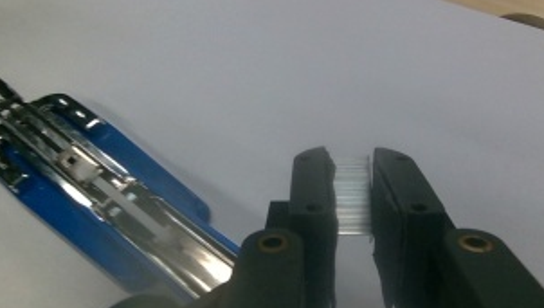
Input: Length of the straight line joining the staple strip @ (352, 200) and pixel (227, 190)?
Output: 11.4 centimetres
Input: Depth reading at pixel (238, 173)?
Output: 20.3 centimetres
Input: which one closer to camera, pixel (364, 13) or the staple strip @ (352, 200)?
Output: The staple strip @ (352, 200)
